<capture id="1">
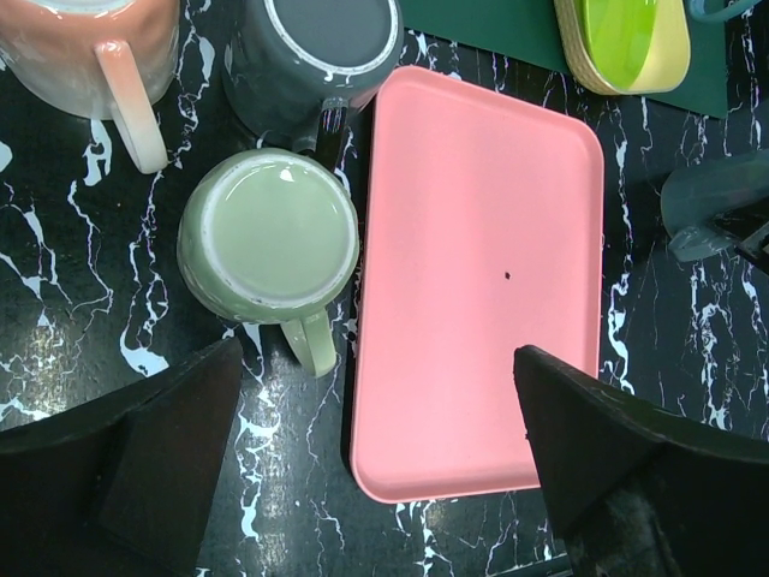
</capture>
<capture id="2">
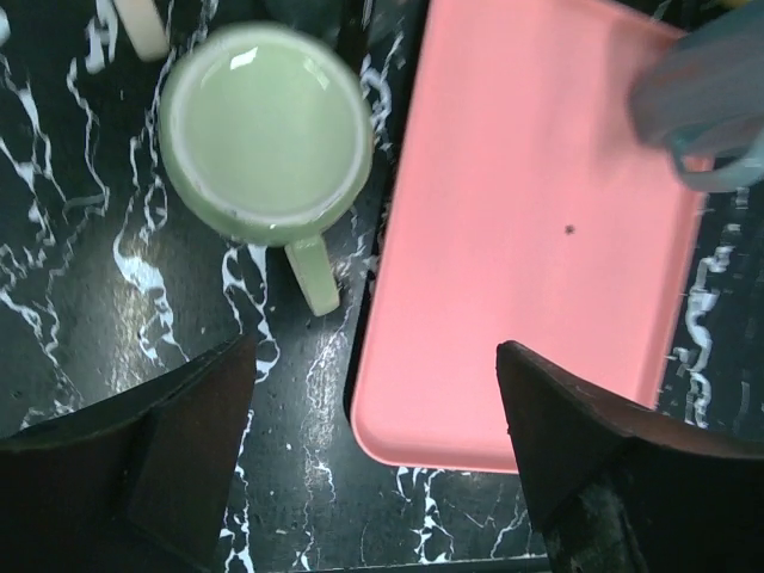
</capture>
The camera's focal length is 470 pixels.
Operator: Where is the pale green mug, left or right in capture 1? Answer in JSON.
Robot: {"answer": "left"}
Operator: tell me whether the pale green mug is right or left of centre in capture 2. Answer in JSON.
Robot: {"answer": "left"}
